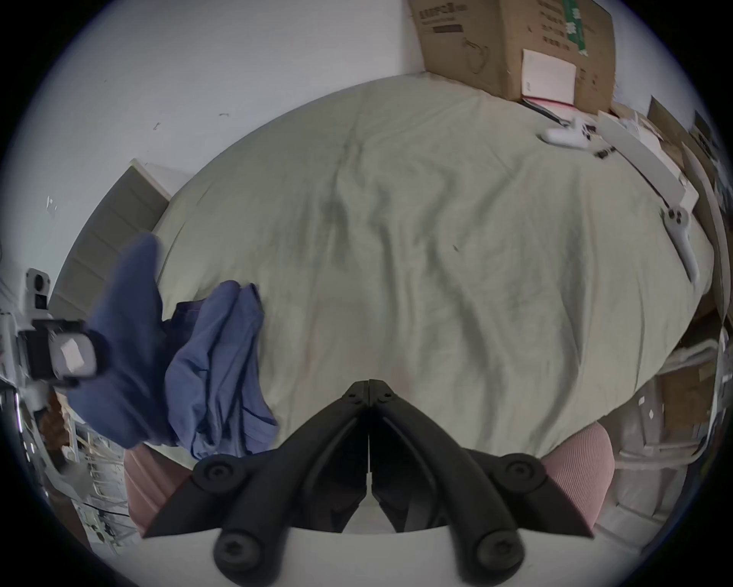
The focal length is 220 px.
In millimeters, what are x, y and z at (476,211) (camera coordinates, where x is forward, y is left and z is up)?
(189, -110, 82)

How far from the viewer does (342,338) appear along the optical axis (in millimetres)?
174

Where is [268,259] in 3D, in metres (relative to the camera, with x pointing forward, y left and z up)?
(0.242, 0.118, 0.041)

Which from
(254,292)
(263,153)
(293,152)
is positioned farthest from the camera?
(263,153)

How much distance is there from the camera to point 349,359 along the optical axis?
0.165 meters

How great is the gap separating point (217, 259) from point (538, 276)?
15.92 inches

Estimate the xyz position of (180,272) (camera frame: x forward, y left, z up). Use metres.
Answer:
(0.321, 0.364, 0.042)

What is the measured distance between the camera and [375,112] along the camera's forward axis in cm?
38.0

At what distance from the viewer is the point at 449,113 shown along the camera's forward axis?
0.995ft

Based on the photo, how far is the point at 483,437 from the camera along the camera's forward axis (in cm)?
11.2

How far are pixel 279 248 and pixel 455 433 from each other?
25.5 cm

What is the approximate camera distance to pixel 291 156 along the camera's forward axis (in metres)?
0.369

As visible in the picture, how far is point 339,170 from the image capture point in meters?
0.285

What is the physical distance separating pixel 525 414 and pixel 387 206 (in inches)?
8.98

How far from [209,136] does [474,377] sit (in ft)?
4.257

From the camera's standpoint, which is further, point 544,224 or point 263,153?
point 263,153

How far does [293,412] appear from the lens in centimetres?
15.8

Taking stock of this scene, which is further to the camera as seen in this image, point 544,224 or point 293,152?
point 293,152

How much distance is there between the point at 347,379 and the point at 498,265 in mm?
154

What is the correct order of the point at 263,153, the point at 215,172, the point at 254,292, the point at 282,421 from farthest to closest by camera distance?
1. the point at 215,172
2. the point at 263,153
3. the point at 254,292
4. the point at 282,421

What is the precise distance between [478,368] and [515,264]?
9.4 cm

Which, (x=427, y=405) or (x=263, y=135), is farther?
(x=263, y=135)

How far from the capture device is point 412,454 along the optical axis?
0.174 ft
